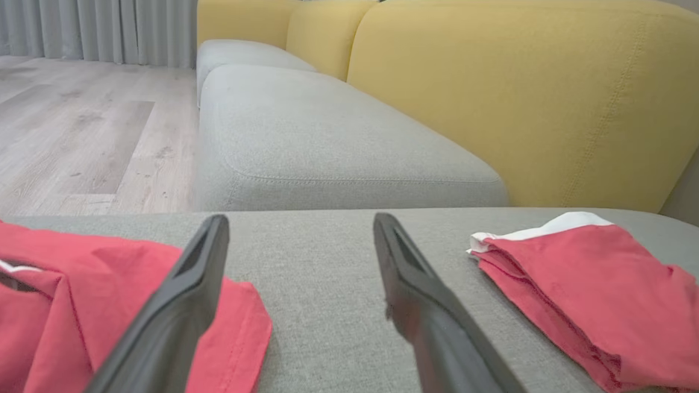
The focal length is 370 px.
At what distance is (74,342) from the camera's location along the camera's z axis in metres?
0.15

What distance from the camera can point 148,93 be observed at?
2.10 metres

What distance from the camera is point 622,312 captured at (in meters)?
0.25

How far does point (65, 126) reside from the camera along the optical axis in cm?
142.3

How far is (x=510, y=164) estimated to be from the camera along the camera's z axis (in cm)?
80.0

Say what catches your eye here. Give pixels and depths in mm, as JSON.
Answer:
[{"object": "yellow backrest", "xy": [530, 83], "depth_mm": 765}]

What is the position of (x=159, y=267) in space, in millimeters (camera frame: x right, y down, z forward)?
(-113, 42, 203)

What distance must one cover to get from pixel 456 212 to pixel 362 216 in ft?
0.40

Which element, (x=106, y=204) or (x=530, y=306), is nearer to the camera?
(x=530, y=306)

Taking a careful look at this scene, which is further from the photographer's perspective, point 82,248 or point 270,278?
point 270,278

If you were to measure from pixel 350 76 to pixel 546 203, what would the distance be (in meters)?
1.02

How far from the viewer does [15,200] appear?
2.891ft

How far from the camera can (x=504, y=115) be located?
81.9cm

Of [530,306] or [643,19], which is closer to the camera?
[530,306]

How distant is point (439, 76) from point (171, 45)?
2.84 m

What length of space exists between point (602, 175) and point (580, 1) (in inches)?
13.20

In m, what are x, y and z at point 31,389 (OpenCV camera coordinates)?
(-0.128, 0.079, 0.127)

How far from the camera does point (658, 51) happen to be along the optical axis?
0.62 m
